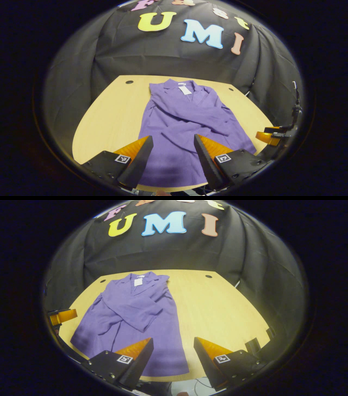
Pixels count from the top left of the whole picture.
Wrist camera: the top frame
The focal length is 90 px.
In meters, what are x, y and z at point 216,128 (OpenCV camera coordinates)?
(0.158, 0.120, 0.282)

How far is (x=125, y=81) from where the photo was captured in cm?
58.8

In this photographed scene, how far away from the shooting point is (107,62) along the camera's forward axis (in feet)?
2.11

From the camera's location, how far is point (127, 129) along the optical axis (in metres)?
0.26

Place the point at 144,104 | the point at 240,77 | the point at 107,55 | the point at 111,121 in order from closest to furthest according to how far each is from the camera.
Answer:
1. the point at 111,121
2. the point at 144,104
3. the point at 107,55
4. the point at 240,77

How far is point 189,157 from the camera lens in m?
0.20

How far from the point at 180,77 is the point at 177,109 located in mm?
520

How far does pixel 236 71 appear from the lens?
0.75 meters

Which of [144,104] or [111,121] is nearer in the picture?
[111,121]

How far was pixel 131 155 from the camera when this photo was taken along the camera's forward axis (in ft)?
0.23

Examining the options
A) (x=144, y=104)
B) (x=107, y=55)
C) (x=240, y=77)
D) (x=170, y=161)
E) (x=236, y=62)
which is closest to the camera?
(x=170, y=161)

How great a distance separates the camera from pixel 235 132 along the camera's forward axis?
282mm

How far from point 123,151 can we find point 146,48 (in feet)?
2.69

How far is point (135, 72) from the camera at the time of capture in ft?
2.42

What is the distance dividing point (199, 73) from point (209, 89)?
1.027ft

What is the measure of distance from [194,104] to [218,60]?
0.65 meters

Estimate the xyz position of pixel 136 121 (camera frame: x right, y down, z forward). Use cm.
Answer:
(-14.2, 9.3, 29.6)

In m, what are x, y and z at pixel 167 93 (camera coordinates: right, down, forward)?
(-0.039, -0.043, 0.490)

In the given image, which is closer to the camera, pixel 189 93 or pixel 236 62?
pixel 189 93

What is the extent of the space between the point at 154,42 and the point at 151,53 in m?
0.12

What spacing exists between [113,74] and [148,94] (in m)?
0.63

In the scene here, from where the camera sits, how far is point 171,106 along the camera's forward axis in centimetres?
34.7

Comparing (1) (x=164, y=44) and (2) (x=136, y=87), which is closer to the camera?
(2) (x=136, y=87)
